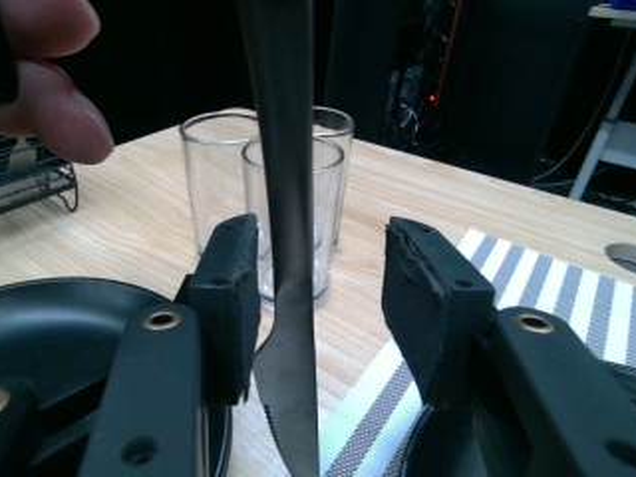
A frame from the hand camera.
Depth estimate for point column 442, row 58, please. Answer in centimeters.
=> Around 186.7 centimeters
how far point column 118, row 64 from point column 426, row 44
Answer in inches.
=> Around 49.0 inches
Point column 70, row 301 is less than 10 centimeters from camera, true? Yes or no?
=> No
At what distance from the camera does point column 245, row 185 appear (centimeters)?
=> Around 26.7 centimeters
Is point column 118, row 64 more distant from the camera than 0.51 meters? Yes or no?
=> Yes
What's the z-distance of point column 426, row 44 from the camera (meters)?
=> Around 1.837 meters
